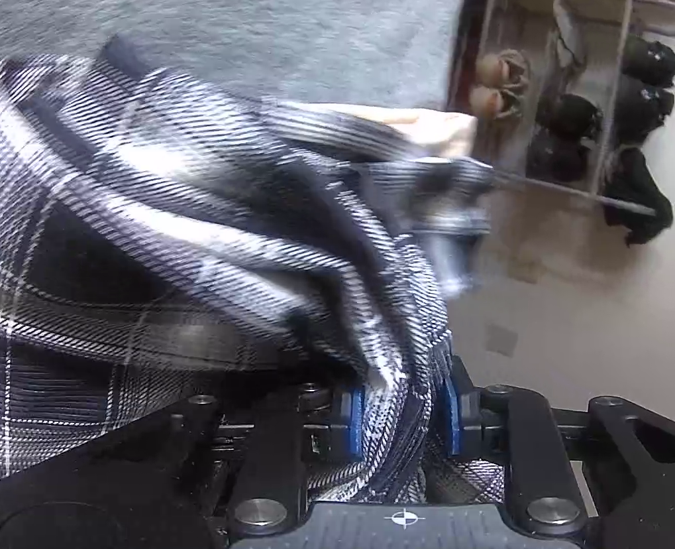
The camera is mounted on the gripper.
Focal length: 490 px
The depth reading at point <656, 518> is 2.1 inches.
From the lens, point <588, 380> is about 47.7 inches away.
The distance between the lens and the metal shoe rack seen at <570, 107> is 36.1 inches.
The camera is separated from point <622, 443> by 2.9 inches.
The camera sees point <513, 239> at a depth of 50.4 inches.
